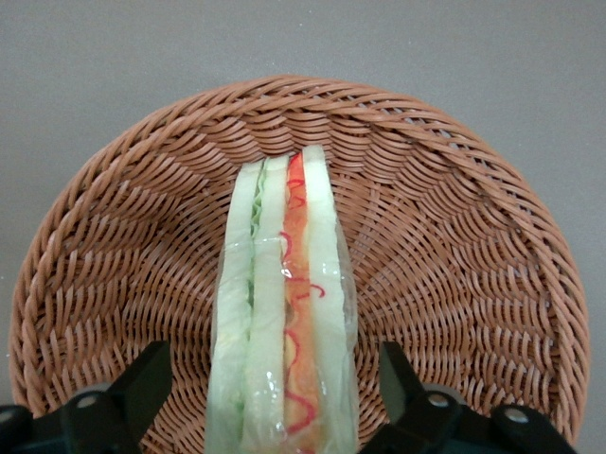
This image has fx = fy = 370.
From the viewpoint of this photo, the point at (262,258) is fifteen centimetres away.
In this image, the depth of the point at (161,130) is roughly seventeen centimetres.
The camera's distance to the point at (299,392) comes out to twelve centimetres.
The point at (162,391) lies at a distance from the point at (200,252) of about nine centimetres.
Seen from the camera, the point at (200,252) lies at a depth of twenty-two centimetres.
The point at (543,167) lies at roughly twenty-three centimetres from the camera.
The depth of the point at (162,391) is fourteen centimetres.
